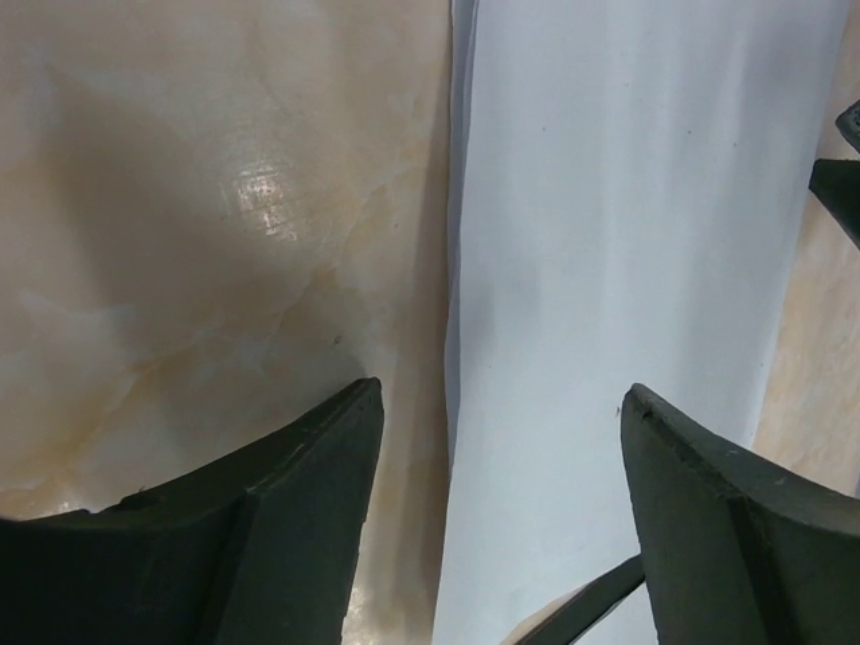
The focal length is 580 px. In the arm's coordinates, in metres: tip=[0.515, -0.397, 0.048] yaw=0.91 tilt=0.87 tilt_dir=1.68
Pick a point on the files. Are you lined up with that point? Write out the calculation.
Files: pixel (616, 269)
Where the gripper would land if lowered straight down: (444, 372)
Error right in the picture ≈ 0.072 m
Error up in the picture ≈ 0.021 m
Picture right, in the arm's axes = (cos(yaw), sin(yaw)) = (cos(0.91), sin(0.91)) = (0.614, 0.790)
Picture up, in the arm's axes = (-sin(yaw), cos(yaw)) = (-0.790, 0.614)
Move = error right × picture right + error up × picture up = 0.072 × (0.614, 0.790) + 0.021 × (-0.790, 0.614) = (0.028, 0.070) m
New position = tip + move = (0.515, -0.397) + (0.028, 0.070) = (0.543, -0.327) m
Length of the move = √(0.028² + 0.070²) = 0.075 m
Lined up (within 0.02 m)? 0.075 ≥ 0.02, so no
